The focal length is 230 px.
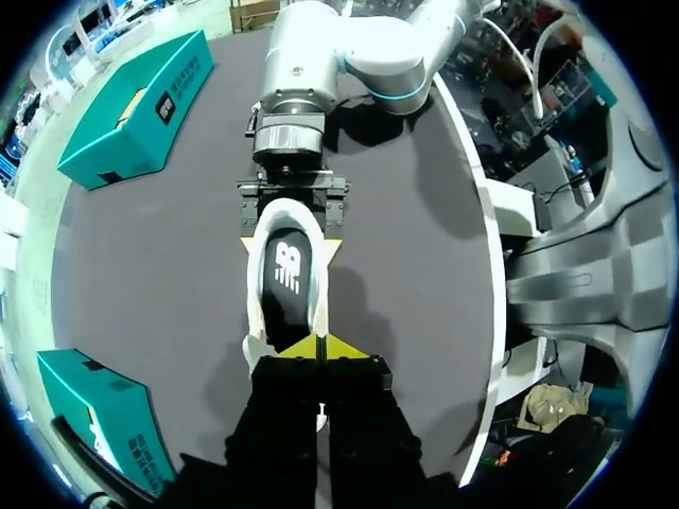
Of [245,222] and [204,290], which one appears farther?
[204,290]

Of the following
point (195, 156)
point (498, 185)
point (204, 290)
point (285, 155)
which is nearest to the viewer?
point (285, 155)

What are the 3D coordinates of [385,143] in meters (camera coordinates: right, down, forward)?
(0.096, -0.200, 0.365)

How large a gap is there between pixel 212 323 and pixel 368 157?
0.360m

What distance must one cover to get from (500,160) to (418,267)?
66.96 inches

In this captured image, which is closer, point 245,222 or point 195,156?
point 245,222

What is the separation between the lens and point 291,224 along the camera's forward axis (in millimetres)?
249

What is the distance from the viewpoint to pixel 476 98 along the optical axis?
60.23 inches

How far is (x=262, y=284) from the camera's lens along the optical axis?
0.840ft

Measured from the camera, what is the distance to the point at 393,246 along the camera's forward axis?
1.065ft

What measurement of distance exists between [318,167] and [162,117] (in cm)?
34.4

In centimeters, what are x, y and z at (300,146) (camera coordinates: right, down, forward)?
(-2.7, -9.1, 17.4)

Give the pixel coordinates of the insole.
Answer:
(288, 281)

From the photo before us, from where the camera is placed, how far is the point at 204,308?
0.281 meters

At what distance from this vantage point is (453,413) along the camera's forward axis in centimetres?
27.5

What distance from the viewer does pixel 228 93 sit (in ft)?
1.201

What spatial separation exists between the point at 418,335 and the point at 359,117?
0.398 meters

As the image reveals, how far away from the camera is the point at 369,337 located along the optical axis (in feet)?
0.964
